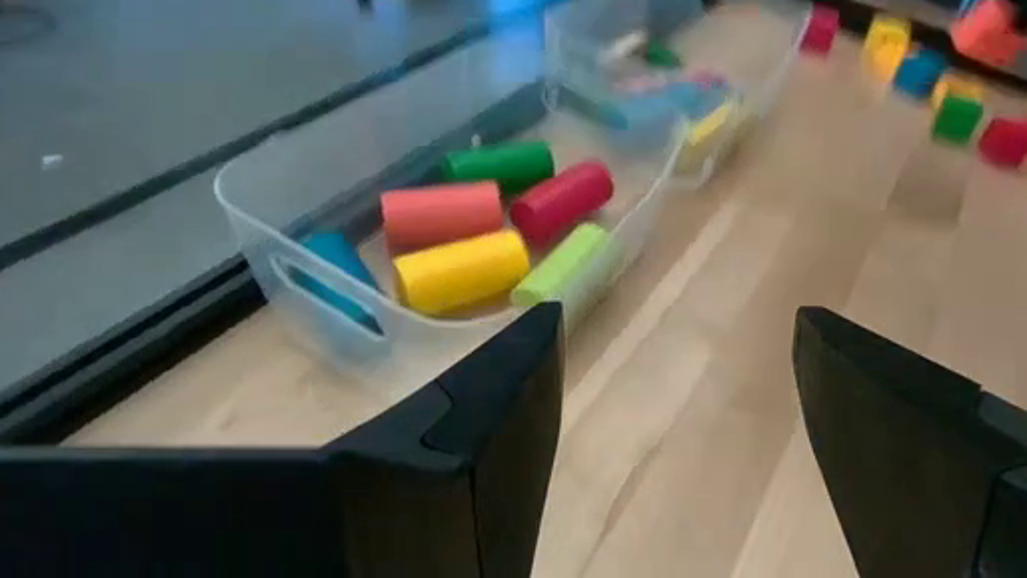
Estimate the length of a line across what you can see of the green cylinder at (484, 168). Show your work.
Real size ≈ 6.3 cm
Edge pixels: (442, 168), (552, 168)
Size in pixels = 552 - 442 = 110 px
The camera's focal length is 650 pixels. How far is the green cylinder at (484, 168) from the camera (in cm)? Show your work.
Depth = focal length * real size / size in pixels = 650 * 6.3 / 110 = 37.2 cm
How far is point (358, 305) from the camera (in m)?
0.24
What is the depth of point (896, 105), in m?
0.57
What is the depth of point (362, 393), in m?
0.28
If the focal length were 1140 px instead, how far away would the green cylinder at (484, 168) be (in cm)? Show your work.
Depth = focal length * real size / size in pixels = 1140 * 6.3 / 110 = 65.3 cm
